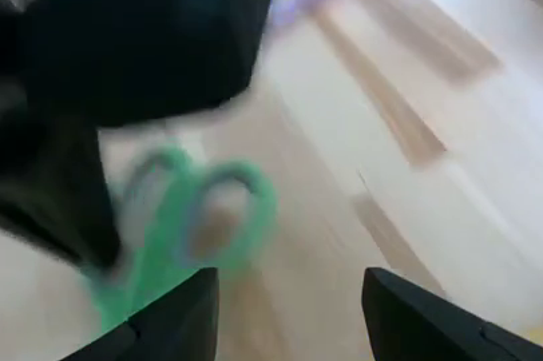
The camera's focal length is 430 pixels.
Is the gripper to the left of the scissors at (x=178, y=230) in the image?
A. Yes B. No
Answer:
B
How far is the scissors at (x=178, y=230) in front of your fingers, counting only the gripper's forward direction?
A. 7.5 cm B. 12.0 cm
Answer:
A
